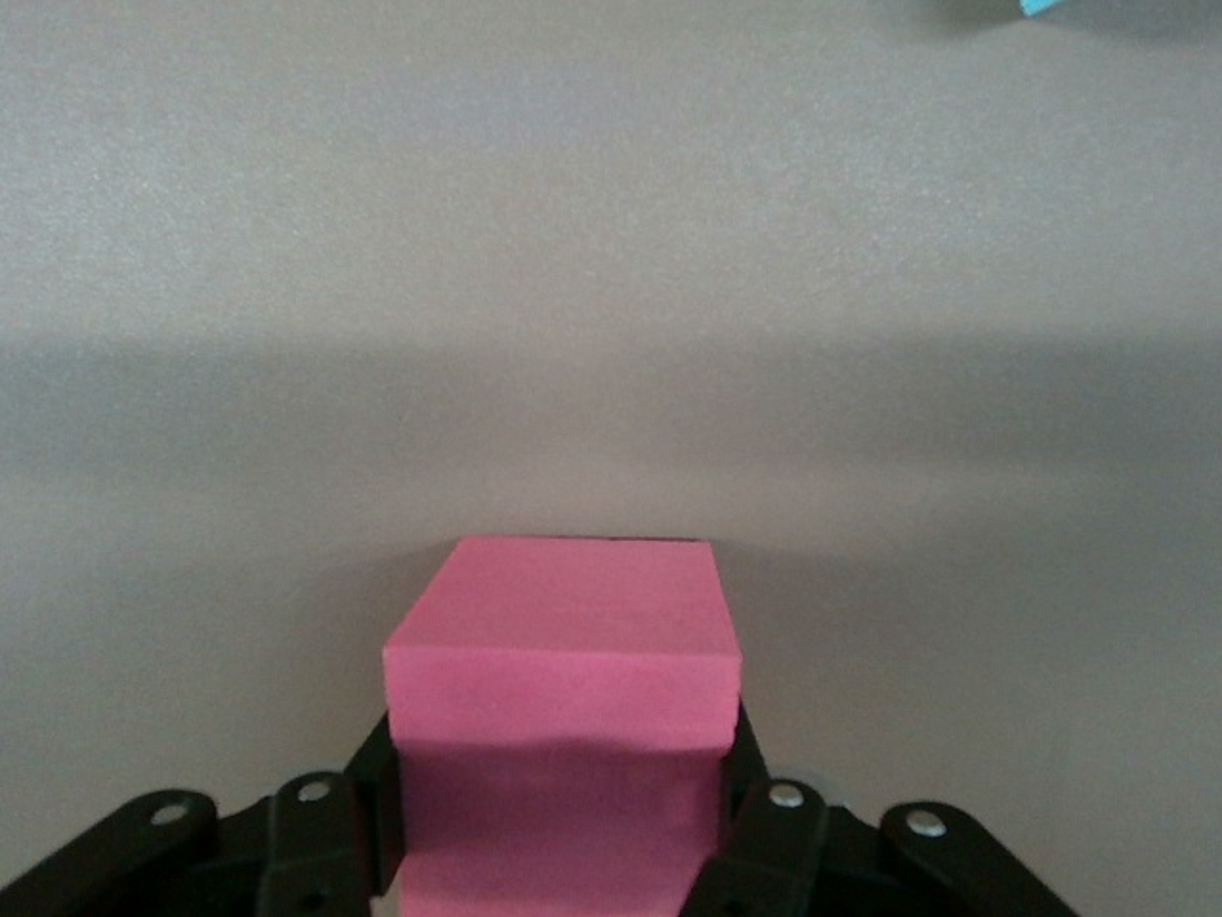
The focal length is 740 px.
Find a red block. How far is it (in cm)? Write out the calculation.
Pixel: (562, 669)
Endpoints: (392, 727), (734, 727)
Size in the image = 734 - 392 = 342 px
Actual size ~ 5.6 cm
Depth = focal length * actual size / size in the image = 740 * 5.6 / 342 = 12.1 cm
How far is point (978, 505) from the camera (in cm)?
18.0
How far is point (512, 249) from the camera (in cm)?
16.1
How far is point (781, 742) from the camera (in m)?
0.192
